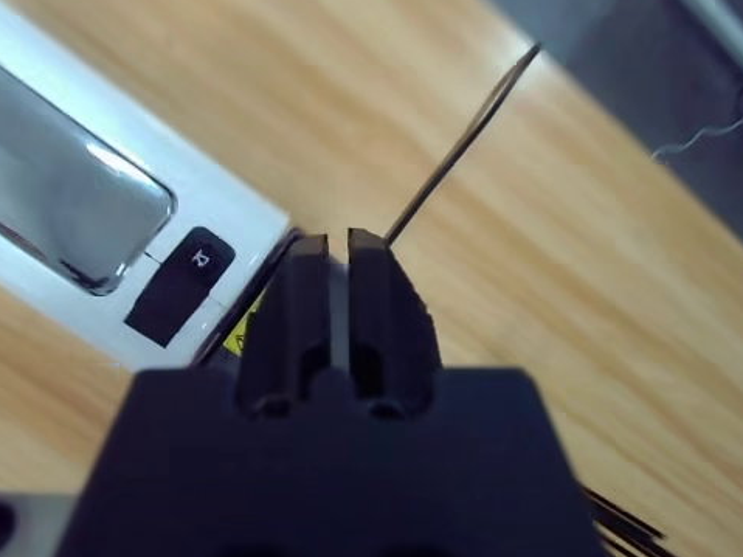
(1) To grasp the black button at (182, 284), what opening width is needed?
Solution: ~2.1cm
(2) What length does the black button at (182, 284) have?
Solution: ~4.7cm
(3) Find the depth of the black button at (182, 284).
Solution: ~17.9cm
